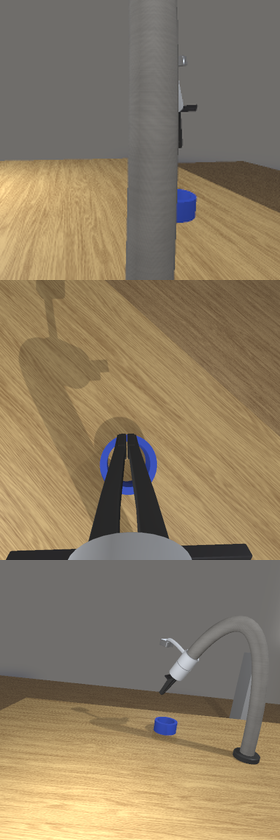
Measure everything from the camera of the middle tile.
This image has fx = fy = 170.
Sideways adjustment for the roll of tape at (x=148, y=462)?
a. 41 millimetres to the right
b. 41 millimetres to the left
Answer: a
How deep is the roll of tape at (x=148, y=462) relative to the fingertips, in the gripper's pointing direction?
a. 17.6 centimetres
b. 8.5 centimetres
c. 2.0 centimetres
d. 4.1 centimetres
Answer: b
